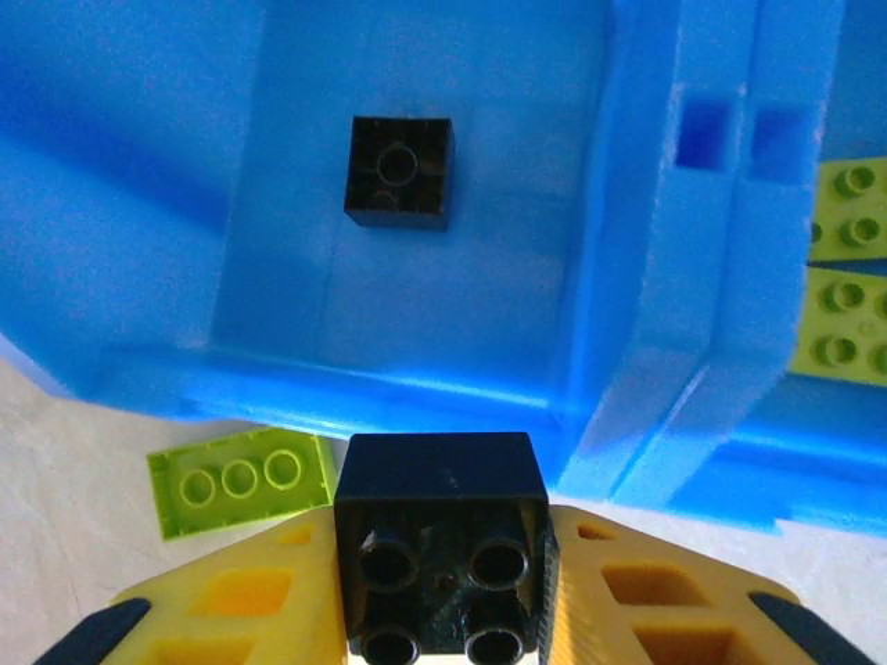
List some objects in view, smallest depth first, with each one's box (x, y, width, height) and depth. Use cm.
green toy brick: [790, 267, 97, 120]; 15.8 cm
green toy brick: [809, 158, 78, 104]; 16.6 cm
blue plastic bin: [665, 0, 222, 536]; 17.2 cm
blue plastic bin: [0, 0, 887, 524]; 19.0 cm
green toy brick: [148, 428, 189, 112]; 19.1 cm

